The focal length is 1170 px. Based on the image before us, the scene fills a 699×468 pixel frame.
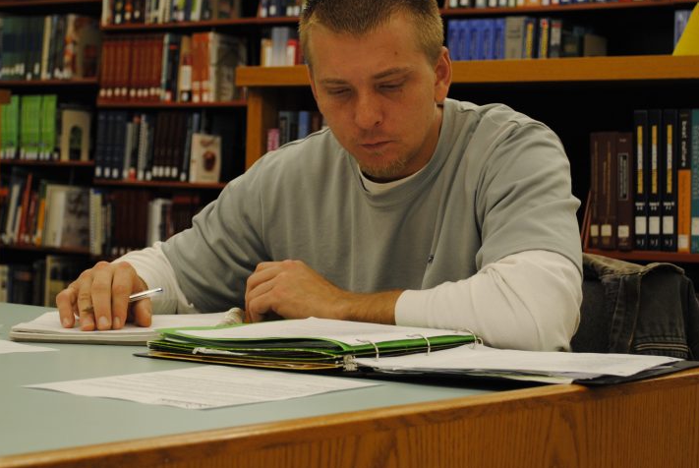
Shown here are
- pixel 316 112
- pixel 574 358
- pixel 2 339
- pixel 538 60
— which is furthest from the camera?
pixel 316 112

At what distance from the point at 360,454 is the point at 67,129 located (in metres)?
5.20

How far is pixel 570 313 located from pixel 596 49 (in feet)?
10.5

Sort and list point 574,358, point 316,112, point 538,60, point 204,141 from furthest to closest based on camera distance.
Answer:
point 204,141 → point 316,112 → point 538,60 → point 574,358

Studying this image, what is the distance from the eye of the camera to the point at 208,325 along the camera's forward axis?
141 centimetres

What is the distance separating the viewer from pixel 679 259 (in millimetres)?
2579

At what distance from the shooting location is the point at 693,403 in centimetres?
107

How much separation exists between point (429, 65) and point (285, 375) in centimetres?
72

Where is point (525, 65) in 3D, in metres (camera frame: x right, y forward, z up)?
(0.36, 2.39, 0.35)

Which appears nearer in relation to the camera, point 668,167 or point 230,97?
point 668,167

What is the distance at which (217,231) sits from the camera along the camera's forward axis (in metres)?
1.90

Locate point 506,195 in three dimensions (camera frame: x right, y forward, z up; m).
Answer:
(0.21, 1.59, 0.05)

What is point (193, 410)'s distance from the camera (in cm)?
84

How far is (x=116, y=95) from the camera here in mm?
5472

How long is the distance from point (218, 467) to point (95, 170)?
4994 mm

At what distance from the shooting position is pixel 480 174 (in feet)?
5.44

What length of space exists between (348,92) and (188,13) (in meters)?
3.74

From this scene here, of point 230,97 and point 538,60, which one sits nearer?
point 538,60

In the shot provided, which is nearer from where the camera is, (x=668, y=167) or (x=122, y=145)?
(x=668, y=167)

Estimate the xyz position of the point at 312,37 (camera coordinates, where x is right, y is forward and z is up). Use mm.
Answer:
(-53, 1659, 280)

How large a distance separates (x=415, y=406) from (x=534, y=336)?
52 centimetres

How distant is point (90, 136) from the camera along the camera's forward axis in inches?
230

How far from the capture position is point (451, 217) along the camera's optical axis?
1679mm
